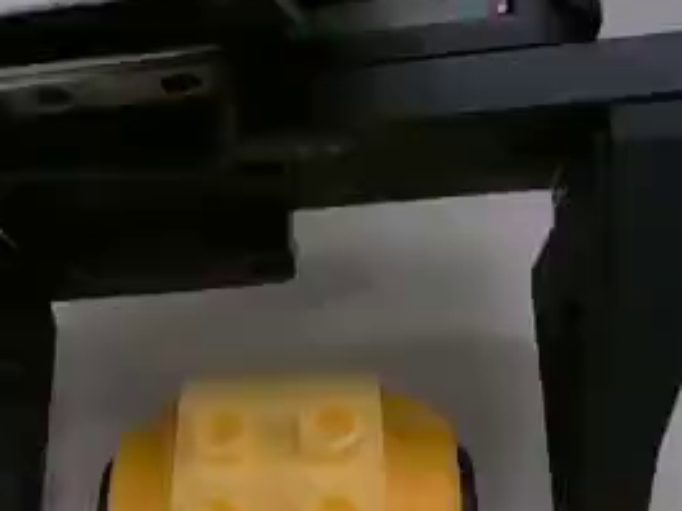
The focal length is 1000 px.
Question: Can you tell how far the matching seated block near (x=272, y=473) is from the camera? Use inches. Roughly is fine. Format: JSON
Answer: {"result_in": 6}

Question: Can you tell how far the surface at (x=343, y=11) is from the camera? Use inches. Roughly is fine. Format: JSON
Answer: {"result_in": 6}

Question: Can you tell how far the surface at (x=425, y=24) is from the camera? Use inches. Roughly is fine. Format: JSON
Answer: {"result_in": 6}

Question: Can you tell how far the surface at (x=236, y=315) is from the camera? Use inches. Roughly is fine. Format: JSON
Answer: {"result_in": 9}

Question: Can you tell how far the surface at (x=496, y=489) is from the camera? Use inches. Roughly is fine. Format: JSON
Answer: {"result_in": 7}

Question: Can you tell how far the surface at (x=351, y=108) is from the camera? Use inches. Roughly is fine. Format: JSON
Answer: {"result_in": 5}

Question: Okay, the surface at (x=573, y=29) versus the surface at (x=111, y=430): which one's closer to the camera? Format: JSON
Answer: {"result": "surface at (x=573, y=29)"}

